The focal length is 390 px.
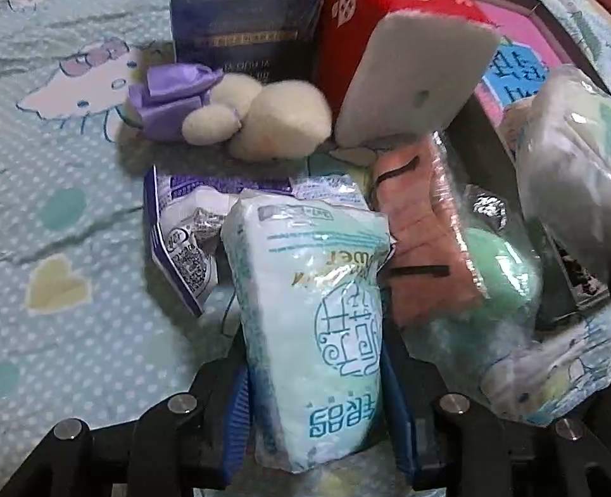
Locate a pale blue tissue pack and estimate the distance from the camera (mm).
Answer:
(318, 326), 94 mm

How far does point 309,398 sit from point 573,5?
636 millimetres

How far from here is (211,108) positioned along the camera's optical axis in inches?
6.02

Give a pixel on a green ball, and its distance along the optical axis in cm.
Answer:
(505, 275), 15.7 cm

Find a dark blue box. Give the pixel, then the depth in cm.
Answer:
(242, 2), 15.4 cm

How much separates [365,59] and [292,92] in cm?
3.6

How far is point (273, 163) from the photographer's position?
0.18 metres

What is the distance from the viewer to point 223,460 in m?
0.07

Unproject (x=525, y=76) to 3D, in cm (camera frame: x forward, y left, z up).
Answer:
(27.8, -19.3, 15.0)

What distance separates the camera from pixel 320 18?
0.578 ft

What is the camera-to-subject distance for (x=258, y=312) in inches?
3.71

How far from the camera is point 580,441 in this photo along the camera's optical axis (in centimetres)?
5.8

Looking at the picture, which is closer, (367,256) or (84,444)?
(84,444)

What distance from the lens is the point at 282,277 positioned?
97 millimetres

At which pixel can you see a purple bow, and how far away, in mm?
(175, 100), 149 mm

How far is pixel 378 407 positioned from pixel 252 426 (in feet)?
0.11

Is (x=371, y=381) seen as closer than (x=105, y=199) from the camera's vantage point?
Yes

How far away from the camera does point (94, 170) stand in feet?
0.54

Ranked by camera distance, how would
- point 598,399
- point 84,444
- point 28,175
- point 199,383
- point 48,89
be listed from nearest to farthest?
point 84,444
point 199,383
point 28,175
point 48,89
point 598,399

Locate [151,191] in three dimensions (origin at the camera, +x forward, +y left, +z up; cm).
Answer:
(15.9, 6.7, 2.4)

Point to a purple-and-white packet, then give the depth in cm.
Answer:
[182,237], 13.9 cm

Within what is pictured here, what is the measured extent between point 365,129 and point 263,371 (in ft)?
0.49
